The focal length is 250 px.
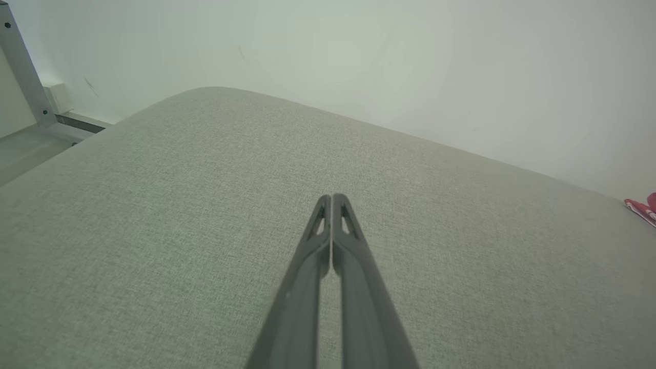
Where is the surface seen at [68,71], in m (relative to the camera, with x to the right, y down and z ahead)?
(-0.750, -0.353, 0.677)

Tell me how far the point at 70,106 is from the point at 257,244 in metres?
0.972

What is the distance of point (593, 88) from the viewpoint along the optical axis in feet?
1.703

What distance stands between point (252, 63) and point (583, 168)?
2.894 feet

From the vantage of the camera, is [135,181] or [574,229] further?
[574,229]

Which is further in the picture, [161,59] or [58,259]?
[161,59]

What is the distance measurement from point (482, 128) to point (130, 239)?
0.709m

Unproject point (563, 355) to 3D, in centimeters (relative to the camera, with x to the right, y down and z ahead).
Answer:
(19.0, 13.1, 19.0)

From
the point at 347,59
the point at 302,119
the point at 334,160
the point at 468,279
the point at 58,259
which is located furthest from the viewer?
the point at 347,59

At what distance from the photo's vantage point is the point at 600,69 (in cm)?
49.8

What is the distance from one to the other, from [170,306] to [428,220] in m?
0.242

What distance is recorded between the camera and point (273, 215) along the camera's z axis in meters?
0.233

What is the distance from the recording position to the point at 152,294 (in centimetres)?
16.6

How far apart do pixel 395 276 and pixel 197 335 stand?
153 millimetres

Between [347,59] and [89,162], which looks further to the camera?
[347,59]

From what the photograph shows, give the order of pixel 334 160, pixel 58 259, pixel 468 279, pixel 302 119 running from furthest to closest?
pixel 302 119 → pixel 334 160 → pixel 468 279 → pixel 58 259

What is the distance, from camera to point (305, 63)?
58.4 centimetres

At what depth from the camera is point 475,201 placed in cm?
31.5

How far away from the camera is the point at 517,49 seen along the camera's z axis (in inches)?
19.89

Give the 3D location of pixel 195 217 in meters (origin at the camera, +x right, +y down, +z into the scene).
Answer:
(-0.116, 0.020, 0.216)

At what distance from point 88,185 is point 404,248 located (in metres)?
0.301

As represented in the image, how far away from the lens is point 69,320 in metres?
0.146

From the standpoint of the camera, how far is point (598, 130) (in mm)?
566
